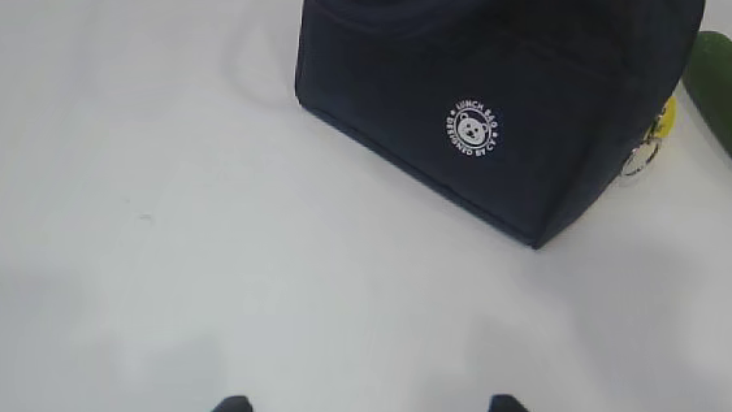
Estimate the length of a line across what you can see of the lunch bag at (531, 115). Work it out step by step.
True size ≈ 21.3 cm
Edges: (316, 115), (657, 115)
Size in pixels = 657 − 316 = 341 px
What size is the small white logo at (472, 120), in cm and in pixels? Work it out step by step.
True size ≈ 3.2 cm
Edges: (472, 100), (472, 155)
Size in pixels = 155 − 100 = 55 px
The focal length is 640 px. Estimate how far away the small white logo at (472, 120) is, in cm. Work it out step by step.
Distance from the camera = focal length × true size / size in pixels = 640 × 3.2 / 55 = 37.2 cm
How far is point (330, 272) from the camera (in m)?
0.365
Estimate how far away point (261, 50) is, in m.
0.479
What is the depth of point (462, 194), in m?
0.392
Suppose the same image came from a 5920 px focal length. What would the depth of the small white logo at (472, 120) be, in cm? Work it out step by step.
Distance from the camera = focal length × true size / size in pixels = 5920 × 3.2 / 55 = 344.4 cm
